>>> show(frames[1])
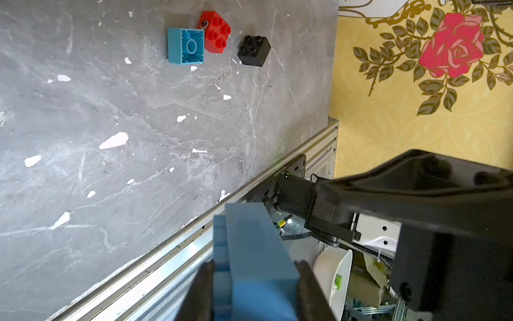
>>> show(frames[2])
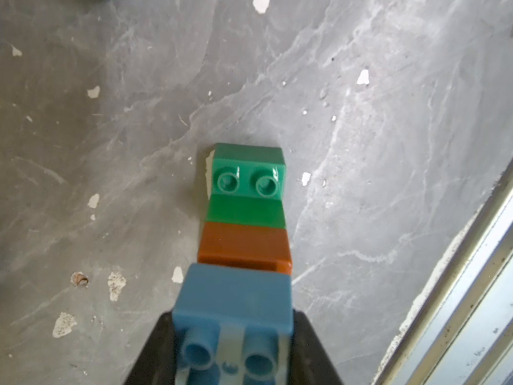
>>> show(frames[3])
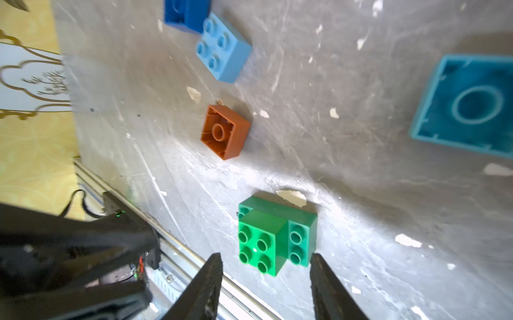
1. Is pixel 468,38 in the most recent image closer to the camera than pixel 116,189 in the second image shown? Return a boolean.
true
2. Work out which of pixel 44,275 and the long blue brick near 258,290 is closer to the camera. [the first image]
the long blue brick near 258,290
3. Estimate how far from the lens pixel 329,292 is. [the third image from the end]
31.6 in
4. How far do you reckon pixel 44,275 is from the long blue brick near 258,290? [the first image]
9.4 in
